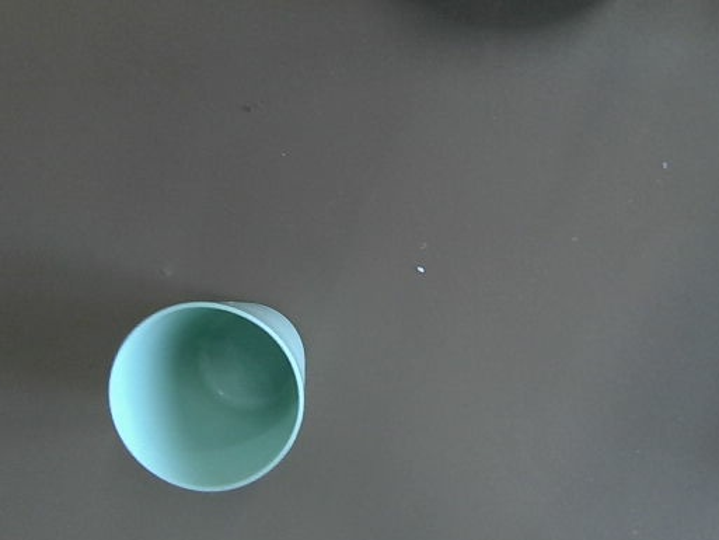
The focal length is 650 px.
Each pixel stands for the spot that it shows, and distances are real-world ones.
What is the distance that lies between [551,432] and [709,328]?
0.096 meters

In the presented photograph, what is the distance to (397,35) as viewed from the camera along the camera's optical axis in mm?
322

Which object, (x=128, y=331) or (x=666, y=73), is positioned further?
(x=128, y=331)

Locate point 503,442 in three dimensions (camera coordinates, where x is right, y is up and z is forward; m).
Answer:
(0.075, -0.090, 0.334)

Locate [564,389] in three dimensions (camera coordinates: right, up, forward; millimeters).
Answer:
(106, -62, 329)

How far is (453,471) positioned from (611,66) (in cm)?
22.0

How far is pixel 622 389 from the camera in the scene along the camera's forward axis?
1.073 ft

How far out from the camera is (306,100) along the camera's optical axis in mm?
328

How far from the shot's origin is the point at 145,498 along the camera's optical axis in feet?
1.149

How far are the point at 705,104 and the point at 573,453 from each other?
187 mm

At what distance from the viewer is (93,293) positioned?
0.344 m

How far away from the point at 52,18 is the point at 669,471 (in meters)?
0.390

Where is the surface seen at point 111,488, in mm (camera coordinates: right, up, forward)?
(-134, -118, 351)

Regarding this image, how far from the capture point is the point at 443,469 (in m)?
0.337

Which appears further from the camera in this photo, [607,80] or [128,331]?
[128,331]

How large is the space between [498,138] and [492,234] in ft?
0.158

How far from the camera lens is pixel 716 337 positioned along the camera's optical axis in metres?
0.321

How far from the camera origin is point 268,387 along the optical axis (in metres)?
0.338

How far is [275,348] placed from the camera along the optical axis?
0.337 m

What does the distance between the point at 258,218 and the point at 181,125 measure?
6.0 cm
